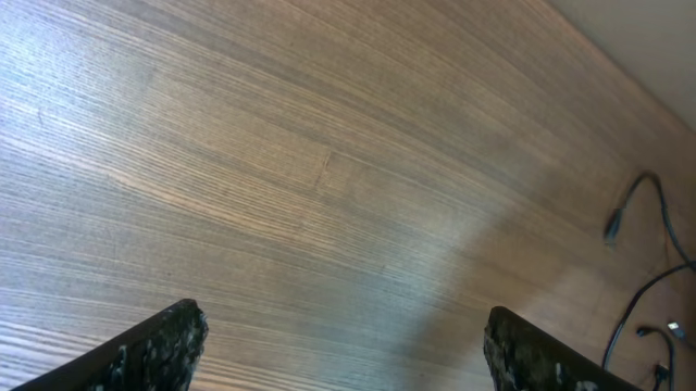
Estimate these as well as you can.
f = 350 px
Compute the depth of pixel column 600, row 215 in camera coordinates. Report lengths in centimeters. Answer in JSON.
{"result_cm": 51.2}
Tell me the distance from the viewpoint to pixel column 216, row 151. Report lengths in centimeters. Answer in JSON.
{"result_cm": 30.8}
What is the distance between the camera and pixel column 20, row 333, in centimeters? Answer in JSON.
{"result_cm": 26.7}
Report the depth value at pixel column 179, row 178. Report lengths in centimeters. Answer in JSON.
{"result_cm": 29.9}
